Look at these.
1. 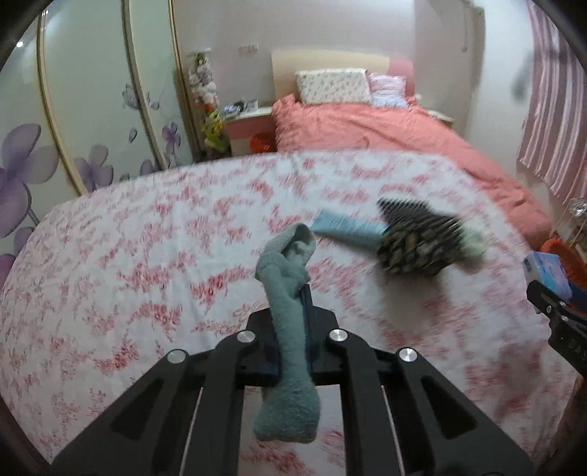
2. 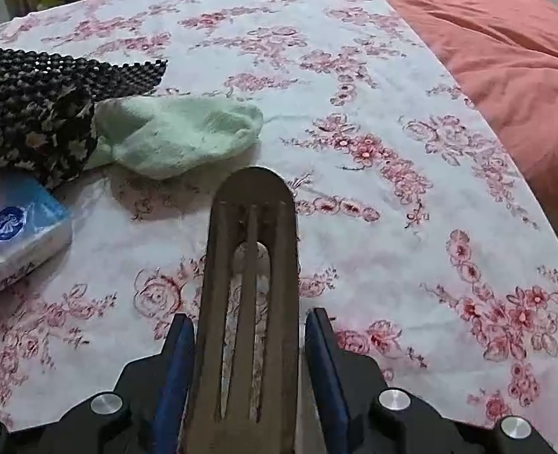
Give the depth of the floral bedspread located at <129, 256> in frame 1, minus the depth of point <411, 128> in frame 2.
0.044 metres
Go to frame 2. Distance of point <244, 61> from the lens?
0.236 metres
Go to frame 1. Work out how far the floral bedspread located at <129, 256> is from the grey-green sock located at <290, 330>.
0.265 metres
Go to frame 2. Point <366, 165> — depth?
0.179 metres
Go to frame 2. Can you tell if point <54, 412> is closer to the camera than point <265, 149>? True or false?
True
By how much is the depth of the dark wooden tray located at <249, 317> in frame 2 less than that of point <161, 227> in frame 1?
0.154 metres
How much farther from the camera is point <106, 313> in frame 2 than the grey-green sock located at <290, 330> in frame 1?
0.050 metres
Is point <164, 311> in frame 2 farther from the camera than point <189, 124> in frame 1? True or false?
False
